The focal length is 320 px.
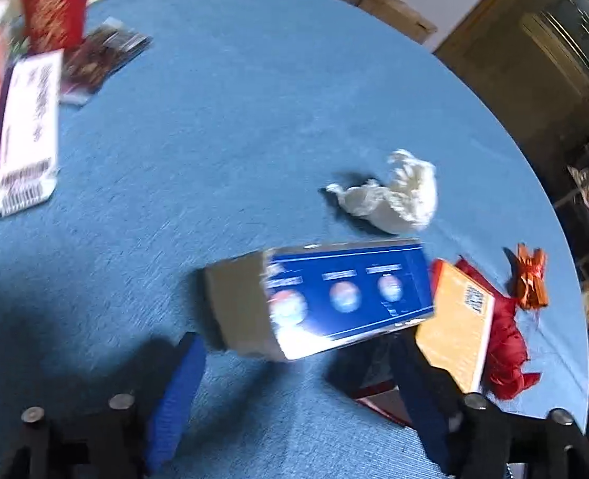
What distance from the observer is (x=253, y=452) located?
0.421 feet

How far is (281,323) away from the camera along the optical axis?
0.110m

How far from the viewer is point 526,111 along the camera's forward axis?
1.857 metres

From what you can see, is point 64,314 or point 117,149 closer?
point 64,314

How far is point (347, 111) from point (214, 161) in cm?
14.6

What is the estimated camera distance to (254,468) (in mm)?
124

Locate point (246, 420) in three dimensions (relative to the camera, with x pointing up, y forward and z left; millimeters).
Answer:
(-86, 134, 23)

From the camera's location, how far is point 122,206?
156mm

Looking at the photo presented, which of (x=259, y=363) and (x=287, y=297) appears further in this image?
(x=259, y=363)

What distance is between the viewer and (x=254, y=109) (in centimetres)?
22.9

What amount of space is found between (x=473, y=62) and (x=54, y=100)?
2.582 meters

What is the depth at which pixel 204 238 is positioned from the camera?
16.8 centimetres

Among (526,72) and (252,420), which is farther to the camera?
(526,72)

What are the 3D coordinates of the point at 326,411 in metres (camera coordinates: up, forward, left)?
(-0.090, 0.152, -0.017)

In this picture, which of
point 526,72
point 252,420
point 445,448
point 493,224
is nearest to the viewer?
point 445,448

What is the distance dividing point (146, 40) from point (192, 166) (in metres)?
0.136

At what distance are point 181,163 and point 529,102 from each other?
2638 mm

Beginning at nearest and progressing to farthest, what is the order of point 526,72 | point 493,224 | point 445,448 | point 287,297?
point 445,448
point 287,297
point 493,224
point 526,72

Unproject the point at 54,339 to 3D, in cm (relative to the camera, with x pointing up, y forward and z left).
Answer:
(-4.5, 11.3, 11.1)

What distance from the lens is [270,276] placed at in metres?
0.113

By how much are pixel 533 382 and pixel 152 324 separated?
0.876 ft

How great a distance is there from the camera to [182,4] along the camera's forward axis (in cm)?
27.0

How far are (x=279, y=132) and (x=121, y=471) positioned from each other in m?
0.222
